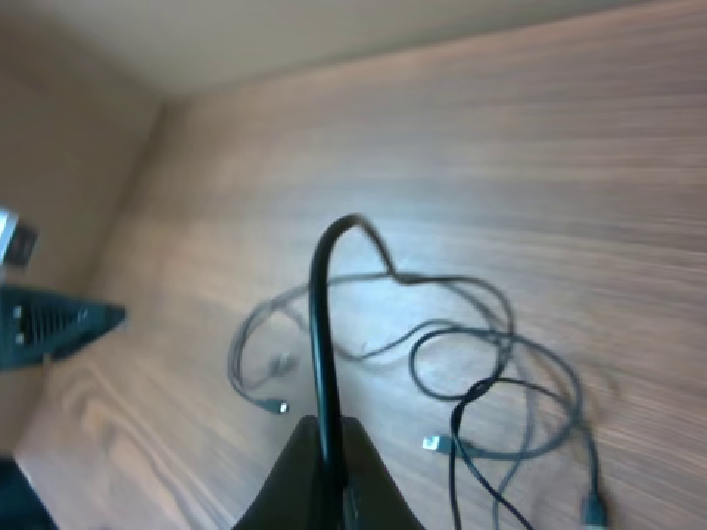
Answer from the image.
### Which one is less deep in the scene, point (575, 414) or point (203, 421)?
point (575, 414)

### How far from the camera would you say point (156, 474) is in mm?
623

### What's the straight distance from point (203, 421) over to point (625, 508) in mm?
467

### Compare point (625, 508) with point (457, 100): which one is closer to the camera?
point (625, 508)

### Which one is less deep in the scene, point (645, 75) or point (392, 192)?
point (645, 75)

### Could you tell me how far apart point (575, 414) and point (156, 474) really are in mm?
528

